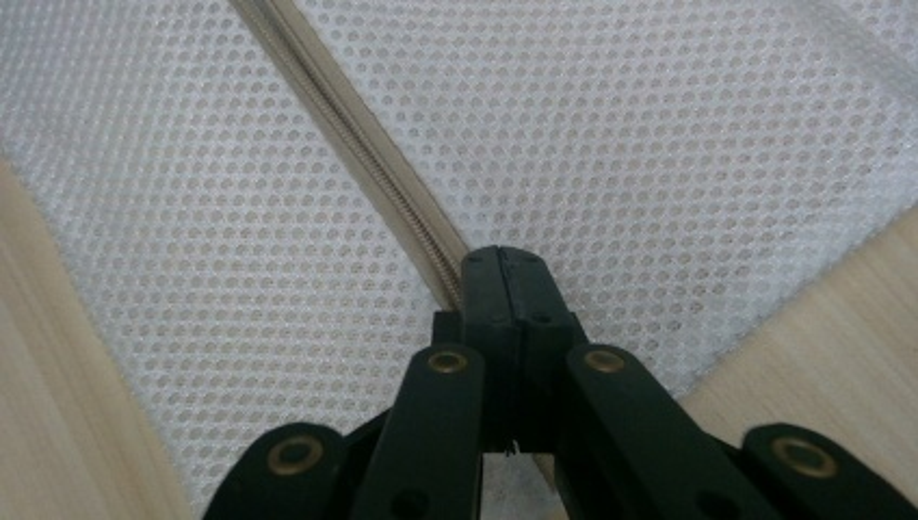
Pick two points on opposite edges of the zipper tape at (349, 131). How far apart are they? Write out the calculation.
True span ≈ 1.3 cm
Opposite edges: (340, 156), (381, 128)
Span in the image = √((381 − 340)² + (156 − 128)²) = 50 px
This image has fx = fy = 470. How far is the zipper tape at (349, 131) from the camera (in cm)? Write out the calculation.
Distance = focal length × true span ÷ span in the image = 470 × 1.3 ÷ 50 = 12.2 cm
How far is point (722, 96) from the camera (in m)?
0.115
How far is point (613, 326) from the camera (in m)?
0.107
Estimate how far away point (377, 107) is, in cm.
12.1
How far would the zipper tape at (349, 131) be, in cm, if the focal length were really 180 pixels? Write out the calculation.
Distance = focal length × true span ÷ span in the image = 180 × 1.3 ÷ 50 = 4.7 cm
